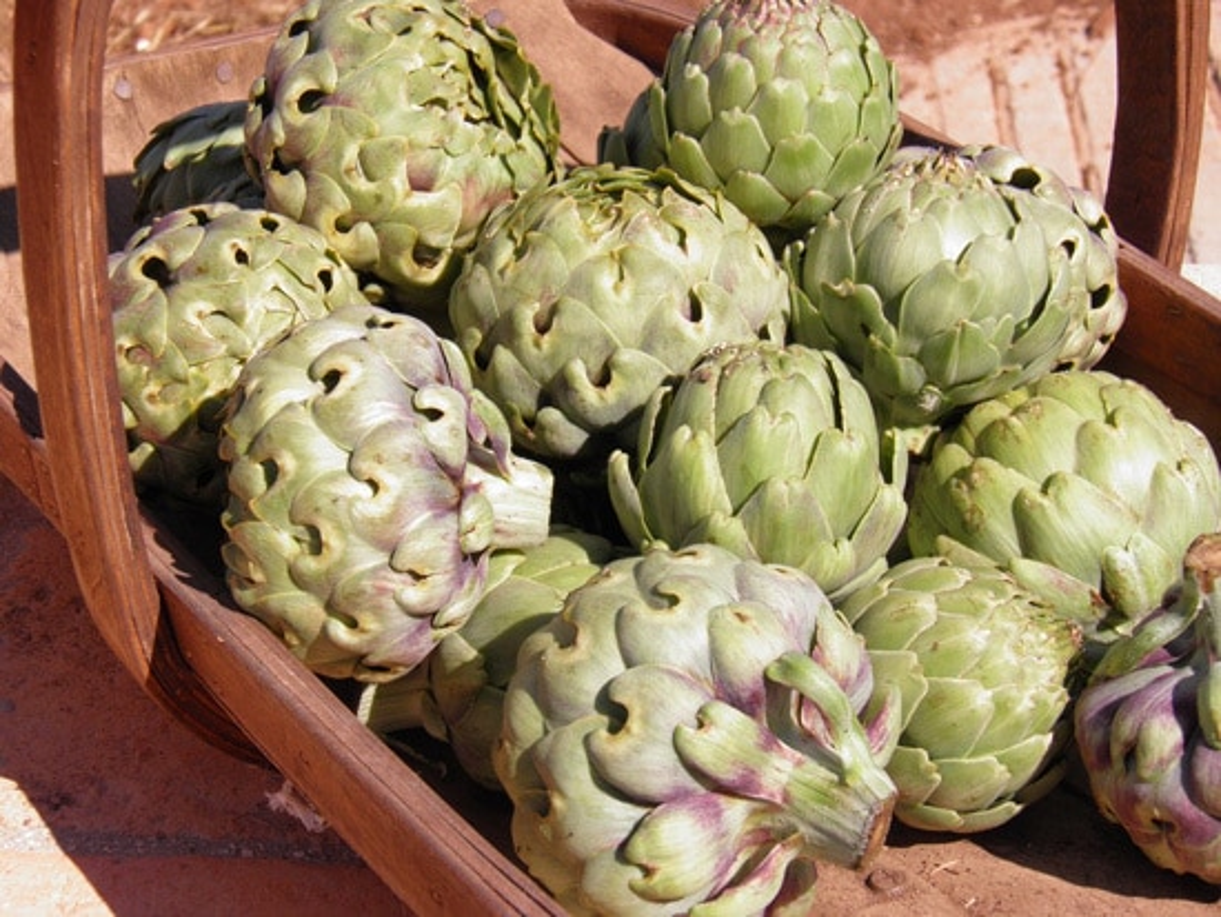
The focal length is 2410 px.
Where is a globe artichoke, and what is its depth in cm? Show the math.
Pixel: (693, 740)
Endpoints: (502, 776), (889, 704)
Span in the image = sqrt((889 - 502)^2 + (776 - 704)^2) = 394 px
Physical span ≈ 9.9 cm
Depth = focal length * physical span / span in the image = 2410 * 9.9 / 394 = 60.6 cm
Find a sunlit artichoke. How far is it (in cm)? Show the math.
Pixel: (367, 494)
Endpoints: (362, 307), (371, 680)
Span in the image = sqrt((371 - 362)^2 + (680 - 307)^2) = 373 px
Physical span ≈ 10.2 cm
Depth = focal length * physical span / span in the image = 2410 * 10.2 / 373 = 65.9 cm
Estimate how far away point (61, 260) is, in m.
0.628
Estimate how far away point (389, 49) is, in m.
0.760
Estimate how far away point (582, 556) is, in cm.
71.3
